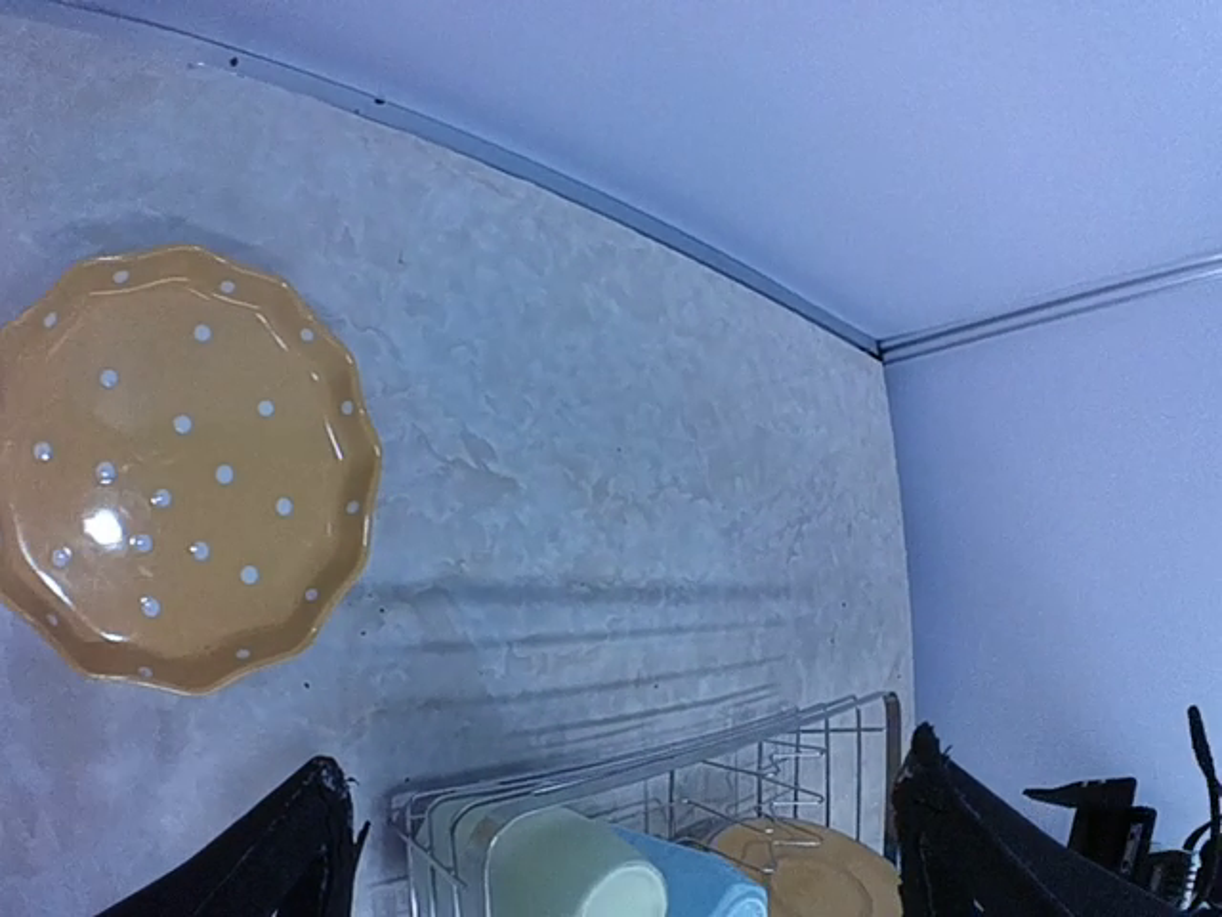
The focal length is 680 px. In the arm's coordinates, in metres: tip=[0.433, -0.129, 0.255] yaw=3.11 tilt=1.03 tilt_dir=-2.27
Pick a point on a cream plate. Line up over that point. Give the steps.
Cream plate: at (193, 453)
Spot straight below the gripper: (233, 688)
Gap right in the image: about -0.030 m
Gap up in the image: about 0.101 m
Image right, in the arm's axes = (cos(yaw), sin(yaw)) = (cos(3.11), sin(3.11)) = (-1.000, 0.032)
Image up, in the arm's axes = (-sin(yaw), cos(yaw)) = (-0.032, -1.000)
Move = gap right * image right + gap up * image up = -0.030 * (-1.000, 0.032) + 0.101 * (-0.032, -1.000) = (0.027, -0.102) m
Target = tip + move = (0.433, -0.129) + (0.027, -0.102) = (0.460, -0.231) m
Distance to move = sqrt(0.027^2 + (-0.102)^2) = 0.106 m
Lined up to begin with (within 0.02 m)? 0.106 >= 0.02, so no
